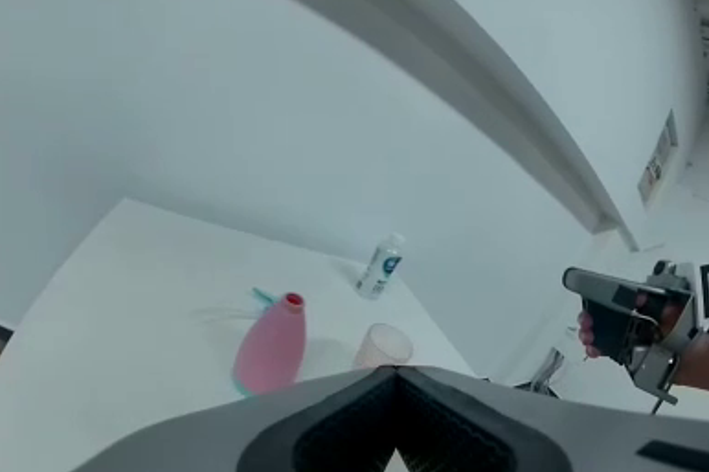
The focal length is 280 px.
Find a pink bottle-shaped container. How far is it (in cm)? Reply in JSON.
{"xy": [270, 344], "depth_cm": 29.4}
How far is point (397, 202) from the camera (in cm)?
85.3
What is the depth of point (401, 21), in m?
0.613
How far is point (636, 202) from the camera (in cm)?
132.7
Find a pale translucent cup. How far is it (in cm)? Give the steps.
Pixel: (384, 348)
Opposite edges: (360, 346), (412, 346)
Span in pixels = 412 - 360 = 52 px
True span ~ 7.9 cm
Distance from the camera = focal length * true span / span in pixels = 280 * 7.9 / 52 = 42.5 cm
